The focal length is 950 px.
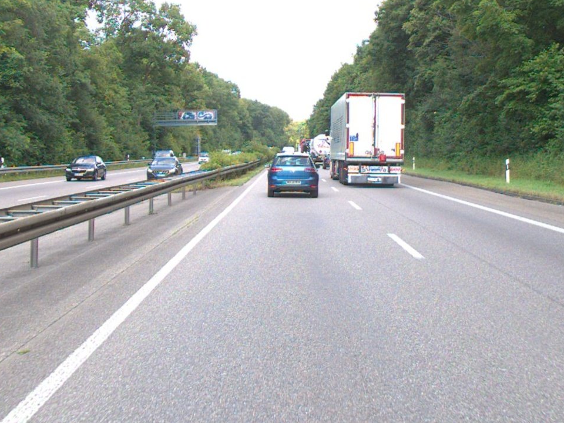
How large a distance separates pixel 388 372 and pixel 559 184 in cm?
2964

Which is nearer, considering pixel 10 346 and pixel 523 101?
pixel 10 346

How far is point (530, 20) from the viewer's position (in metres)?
48.9

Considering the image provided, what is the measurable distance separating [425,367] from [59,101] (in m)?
67.8

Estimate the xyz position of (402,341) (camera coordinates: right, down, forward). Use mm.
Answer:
(980, 1001, 7737)

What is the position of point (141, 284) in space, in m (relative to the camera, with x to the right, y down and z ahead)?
(-1.61, 0.79, 11.01)

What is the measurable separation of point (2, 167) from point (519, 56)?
33337mm

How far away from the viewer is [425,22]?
3062 inches

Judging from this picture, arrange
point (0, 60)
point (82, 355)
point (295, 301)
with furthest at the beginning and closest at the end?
point (0, 60) > point (295, 301) > point (82, 355)

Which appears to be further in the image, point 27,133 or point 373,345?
point 27,133

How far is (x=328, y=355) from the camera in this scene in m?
7.25

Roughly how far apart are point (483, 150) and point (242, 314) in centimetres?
5083

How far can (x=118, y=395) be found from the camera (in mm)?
6098

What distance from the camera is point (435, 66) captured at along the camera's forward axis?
2867 inches

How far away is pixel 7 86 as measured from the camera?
5979 centimetres

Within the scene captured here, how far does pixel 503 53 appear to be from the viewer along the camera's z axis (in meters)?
47.4

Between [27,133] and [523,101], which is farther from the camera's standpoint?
[27,133]

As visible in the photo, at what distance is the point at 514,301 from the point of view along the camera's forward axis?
979 centimetres

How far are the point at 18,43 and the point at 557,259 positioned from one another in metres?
57.2

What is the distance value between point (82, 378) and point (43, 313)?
2942 mm

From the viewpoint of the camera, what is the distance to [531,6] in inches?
1771

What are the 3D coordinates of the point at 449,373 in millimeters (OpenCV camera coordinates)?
(1170, 1074, 6673)

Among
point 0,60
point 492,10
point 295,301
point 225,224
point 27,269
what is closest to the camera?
point 295,301
